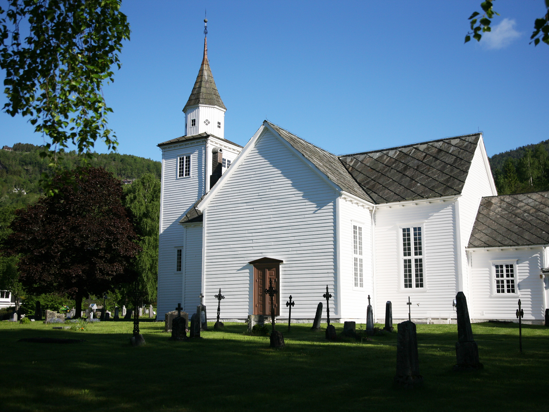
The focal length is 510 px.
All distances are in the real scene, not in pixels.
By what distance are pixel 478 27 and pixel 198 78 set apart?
104 ft

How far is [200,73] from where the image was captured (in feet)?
126

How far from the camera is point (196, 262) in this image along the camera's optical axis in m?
32.2

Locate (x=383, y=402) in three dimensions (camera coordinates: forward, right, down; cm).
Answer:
(845, 182, 327)

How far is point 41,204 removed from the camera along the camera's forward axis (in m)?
34.0

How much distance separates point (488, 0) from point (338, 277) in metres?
17.5

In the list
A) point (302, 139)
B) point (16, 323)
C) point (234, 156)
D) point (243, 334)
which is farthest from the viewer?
point (234, 156)

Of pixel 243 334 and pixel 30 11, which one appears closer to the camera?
pixel 30 11

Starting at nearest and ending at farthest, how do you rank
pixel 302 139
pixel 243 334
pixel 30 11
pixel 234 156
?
pixel 30 11 → pixel 243 334 → pixel 302 139 → pixel 234 156

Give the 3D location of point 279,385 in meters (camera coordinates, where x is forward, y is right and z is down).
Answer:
(9.78, 0.10, 3.45)

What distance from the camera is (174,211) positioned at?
3607 centimetres

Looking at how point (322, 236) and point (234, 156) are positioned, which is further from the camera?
point (234, 156)

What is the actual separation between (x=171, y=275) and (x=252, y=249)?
9.68 meters

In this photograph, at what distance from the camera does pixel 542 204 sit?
28428 millimetres

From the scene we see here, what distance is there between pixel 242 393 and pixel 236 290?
18.2m

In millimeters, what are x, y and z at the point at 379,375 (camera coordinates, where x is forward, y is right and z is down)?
(10657, 2204, 3552)

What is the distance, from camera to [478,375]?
34.1 ft

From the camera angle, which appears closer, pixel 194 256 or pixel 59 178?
pixel 59 178

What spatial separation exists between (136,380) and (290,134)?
2090cm

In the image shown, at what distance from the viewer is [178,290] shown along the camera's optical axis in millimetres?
33876

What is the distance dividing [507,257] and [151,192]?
34.3 m

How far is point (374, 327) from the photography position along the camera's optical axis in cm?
1951

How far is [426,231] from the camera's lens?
1048 inches
